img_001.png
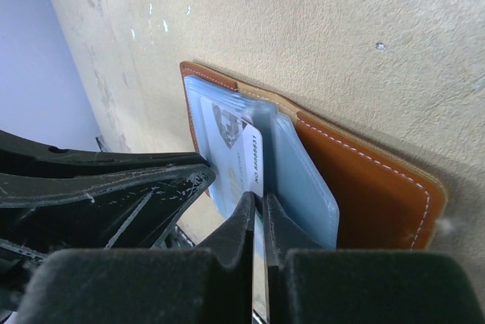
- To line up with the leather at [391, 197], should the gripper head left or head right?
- Right
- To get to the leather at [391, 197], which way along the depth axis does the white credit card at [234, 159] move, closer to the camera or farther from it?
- Closer
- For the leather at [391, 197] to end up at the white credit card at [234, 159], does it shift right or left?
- Left
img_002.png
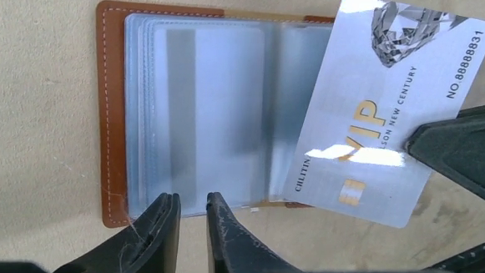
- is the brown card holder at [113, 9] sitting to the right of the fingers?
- Nope
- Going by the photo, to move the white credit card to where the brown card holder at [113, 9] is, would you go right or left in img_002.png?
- Left
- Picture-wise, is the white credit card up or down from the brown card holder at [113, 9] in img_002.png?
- Down
